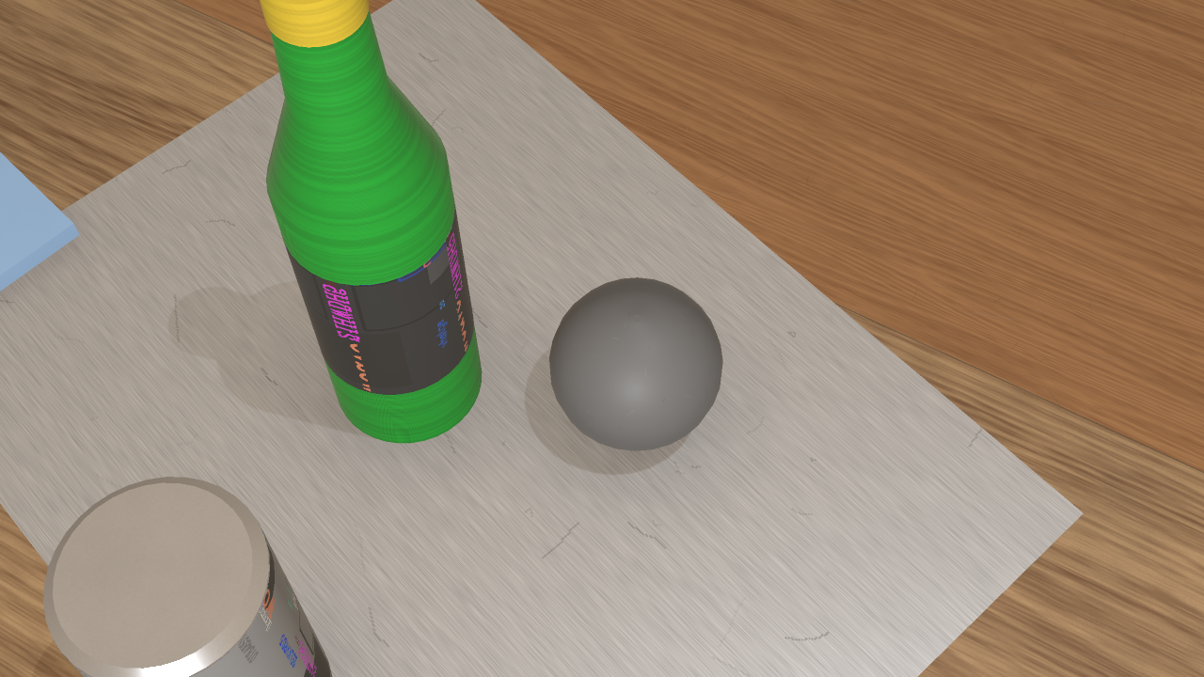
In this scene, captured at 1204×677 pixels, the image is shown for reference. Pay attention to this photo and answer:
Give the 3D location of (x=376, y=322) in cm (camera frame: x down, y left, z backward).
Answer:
(-0.5, 7.8, -51.4)

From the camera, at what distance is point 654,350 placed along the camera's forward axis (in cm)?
53.8

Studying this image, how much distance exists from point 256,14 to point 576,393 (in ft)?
5.109

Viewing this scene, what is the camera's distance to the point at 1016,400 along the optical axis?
59.9 centimetres

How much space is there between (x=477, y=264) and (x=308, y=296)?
13.0cm

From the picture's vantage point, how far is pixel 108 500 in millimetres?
446

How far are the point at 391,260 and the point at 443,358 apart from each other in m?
0.074

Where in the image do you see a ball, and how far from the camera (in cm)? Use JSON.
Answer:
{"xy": [636, 364], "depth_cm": 53.7}

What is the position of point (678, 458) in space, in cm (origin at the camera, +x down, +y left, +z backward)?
(4.7, -3.0, -58.7)

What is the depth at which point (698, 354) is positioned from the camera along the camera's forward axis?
1.793 feet

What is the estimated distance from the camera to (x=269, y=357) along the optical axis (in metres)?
0.613

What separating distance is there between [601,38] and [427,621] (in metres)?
1.476

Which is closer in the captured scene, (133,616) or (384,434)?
(133,616)

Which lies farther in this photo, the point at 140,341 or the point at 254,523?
the point at 140,341

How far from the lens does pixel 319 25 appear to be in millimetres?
410

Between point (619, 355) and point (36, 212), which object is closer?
point (619, 355)

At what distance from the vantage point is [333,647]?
1.798 ft

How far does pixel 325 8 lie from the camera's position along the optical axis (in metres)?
0.405
